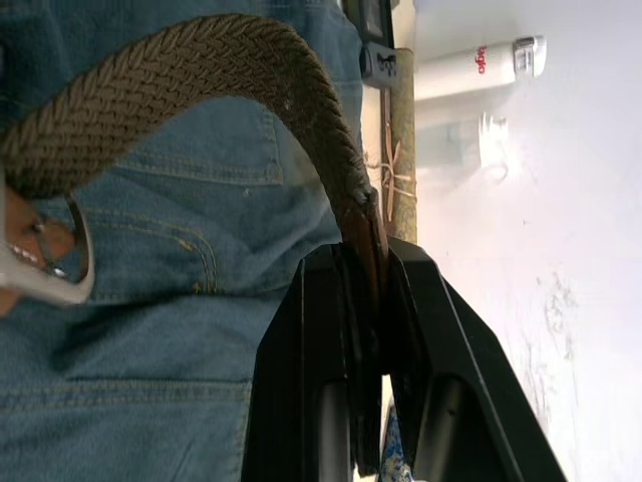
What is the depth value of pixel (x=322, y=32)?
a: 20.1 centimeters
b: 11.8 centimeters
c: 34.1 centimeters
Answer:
c
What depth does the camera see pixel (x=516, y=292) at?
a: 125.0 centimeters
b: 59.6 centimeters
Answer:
b
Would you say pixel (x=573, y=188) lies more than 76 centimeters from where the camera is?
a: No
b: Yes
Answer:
a
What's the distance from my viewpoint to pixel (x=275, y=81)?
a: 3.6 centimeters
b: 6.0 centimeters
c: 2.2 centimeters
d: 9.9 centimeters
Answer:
d
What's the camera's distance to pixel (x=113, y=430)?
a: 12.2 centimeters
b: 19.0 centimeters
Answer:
b
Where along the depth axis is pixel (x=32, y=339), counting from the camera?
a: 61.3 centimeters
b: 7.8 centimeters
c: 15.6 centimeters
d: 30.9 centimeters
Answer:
c
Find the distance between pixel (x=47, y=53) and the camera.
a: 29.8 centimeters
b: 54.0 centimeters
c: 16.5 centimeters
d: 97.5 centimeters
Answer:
c
